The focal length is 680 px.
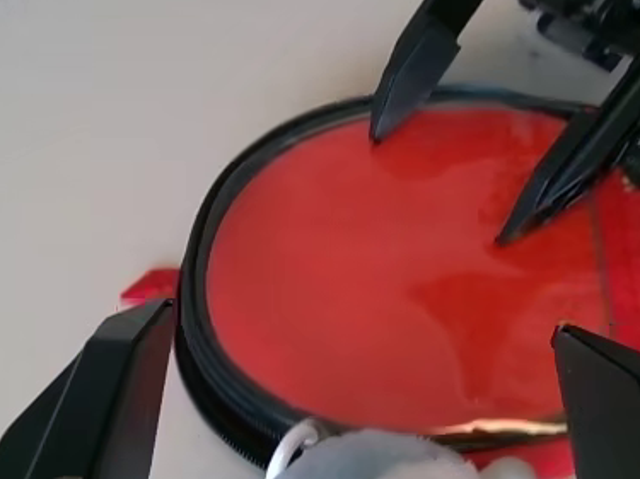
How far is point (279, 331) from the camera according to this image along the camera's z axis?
247 millimetres

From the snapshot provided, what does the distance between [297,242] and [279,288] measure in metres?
0.022

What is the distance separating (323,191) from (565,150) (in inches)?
3.75

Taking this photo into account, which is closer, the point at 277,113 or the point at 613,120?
the point at 613,120

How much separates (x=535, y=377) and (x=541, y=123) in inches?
4.53

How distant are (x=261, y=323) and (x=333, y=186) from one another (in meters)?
0.069

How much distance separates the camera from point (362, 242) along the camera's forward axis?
267 millimetres

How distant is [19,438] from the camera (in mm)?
82

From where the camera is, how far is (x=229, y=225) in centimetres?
27.6

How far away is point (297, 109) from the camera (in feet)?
1.071

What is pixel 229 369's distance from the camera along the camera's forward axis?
0.237m

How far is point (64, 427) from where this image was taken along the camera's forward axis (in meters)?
0.084

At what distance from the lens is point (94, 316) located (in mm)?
272

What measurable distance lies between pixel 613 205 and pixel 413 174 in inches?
3.10

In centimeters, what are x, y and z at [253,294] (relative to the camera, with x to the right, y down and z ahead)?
(-2.6, 2.1, 25.8)

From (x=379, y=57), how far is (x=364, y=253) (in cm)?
12.1

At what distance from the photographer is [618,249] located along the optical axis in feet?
0.836

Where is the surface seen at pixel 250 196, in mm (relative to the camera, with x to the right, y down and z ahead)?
(-29, -17, 284)

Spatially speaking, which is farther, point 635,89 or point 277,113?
point 277,113

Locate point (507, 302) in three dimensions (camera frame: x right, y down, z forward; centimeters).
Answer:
(6.8, 2.3, 24.6)

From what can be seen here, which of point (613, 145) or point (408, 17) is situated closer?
point (613, 145)
